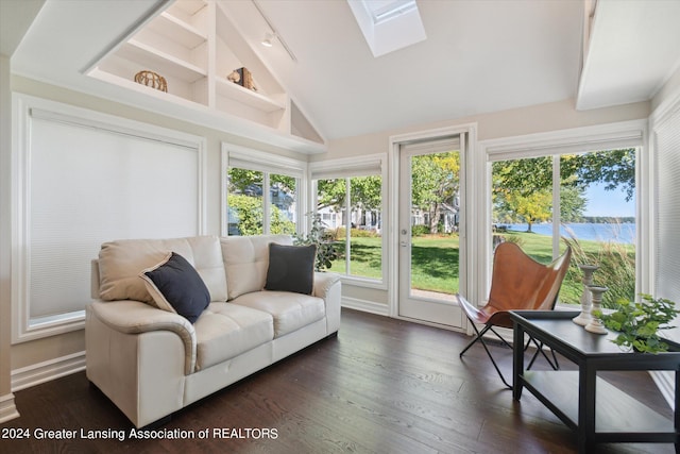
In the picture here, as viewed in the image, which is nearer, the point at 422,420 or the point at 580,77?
the point at 422,420

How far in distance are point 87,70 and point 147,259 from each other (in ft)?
4.43

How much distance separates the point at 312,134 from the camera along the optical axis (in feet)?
13.9

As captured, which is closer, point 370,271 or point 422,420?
point 422,420

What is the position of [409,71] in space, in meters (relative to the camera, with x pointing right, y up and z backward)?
(0.70, 1.56, -3.06)

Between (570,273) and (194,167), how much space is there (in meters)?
3.80

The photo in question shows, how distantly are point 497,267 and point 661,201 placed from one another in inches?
47.6

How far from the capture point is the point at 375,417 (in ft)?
5.96

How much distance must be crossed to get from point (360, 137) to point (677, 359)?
11.2 feet

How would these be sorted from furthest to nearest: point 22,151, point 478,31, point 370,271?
point 370,271, point 478,31, point 22,151

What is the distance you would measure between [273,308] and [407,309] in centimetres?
187

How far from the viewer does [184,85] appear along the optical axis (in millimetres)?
3041

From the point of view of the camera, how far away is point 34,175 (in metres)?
2.17

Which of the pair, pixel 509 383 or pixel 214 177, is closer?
pixel 509 383

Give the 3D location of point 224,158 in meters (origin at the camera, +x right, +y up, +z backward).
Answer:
(-1.28, 0.75, -3.38)

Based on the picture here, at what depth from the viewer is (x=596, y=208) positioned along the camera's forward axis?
270 cm

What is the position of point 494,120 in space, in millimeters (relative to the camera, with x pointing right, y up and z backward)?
(1571, 1080, -3100)

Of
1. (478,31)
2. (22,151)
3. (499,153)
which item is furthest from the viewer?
(499,153)

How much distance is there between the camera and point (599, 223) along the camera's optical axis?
8.83ft

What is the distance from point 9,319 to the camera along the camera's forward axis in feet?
5.99

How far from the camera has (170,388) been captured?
1718mm

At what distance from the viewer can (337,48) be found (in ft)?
10.1

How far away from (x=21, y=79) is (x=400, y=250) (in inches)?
143
